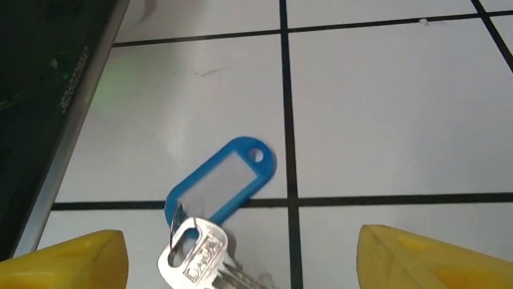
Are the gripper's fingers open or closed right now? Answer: The gripper is open, with its two yellow fingers spread wide apart.
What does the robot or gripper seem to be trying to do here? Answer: It seems to be getting ready to pick up the keys and their tag from the tiled surface.
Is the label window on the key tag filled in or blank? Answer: The label window looks blank, with no visible writing on it.
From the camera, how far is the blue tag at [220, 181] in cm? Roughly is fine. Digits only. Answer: 16
